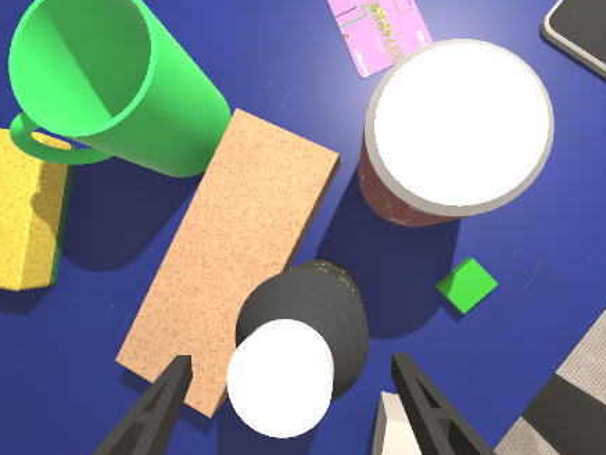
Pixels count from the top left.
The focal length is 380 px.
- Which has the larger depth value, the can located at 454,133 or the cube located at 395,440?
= cube
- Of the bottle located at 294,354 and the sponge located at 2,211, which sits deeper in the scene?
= sponge
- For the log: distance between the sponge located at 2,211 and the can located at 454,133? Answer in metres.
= 0.293
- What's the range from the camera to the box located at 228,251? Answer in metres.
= 0.240
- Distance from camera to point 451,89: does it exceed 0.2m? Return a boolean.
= false
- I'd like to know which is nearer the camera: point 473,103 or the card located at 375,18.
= point 473,103
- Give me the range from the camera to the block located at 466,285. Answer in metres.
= 0.244
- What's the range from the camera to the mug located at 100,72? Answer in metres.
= 0.232
